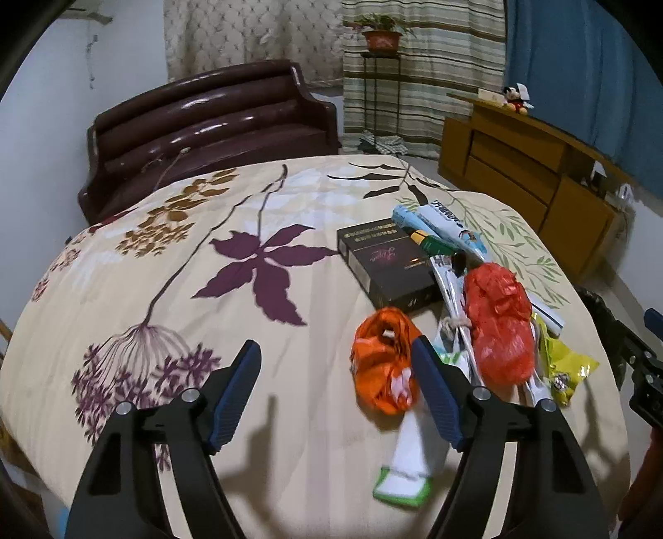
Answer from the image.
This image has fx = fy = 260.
depth offset the flowered bedspread @ (257, 207) relative to the white-green packet @ (408, 464) ... 0.203 metres.
nearer item, the blue-white tube @ (452, 228) vs the orange bag @ (383, 361) ... The orange bag.
larger camera distance the surface at (195, 166) or the black box @ (385, 261) ... The surface at (195, 166).
distance from camera to the red bag @ (497, 324) ... 0.127 metres.
straight-line distance the surface at (381, 321) to the flowered bedspread @ (257, 207) ... 0.225 metres.
